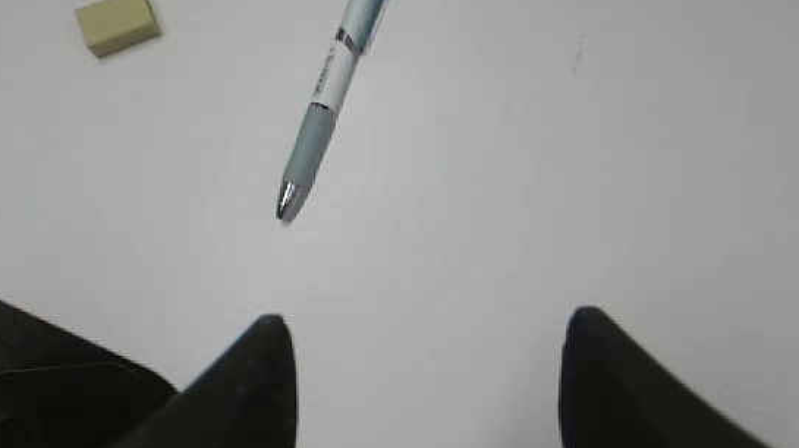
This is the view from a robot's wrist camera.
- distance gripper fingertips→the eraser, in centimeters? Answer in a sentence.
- Distance from the claw tips to the eraser is estimated at 27.7 cm.
